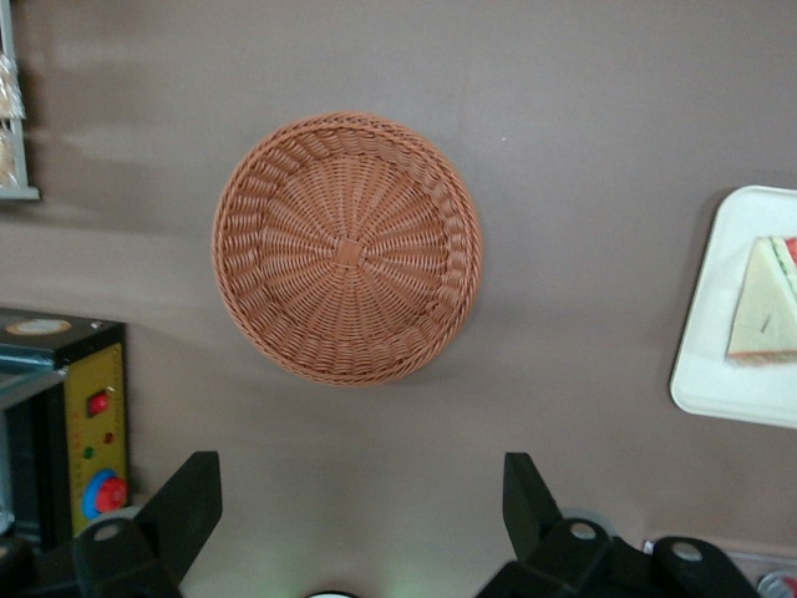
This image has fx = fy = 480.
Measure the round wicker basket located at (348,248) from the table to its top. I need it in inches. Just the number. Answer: 2.2
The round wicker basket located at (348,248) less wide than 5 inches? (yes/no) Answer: no
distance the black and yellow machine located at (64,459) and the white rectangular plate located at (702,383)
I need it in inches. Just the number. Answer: 29.0
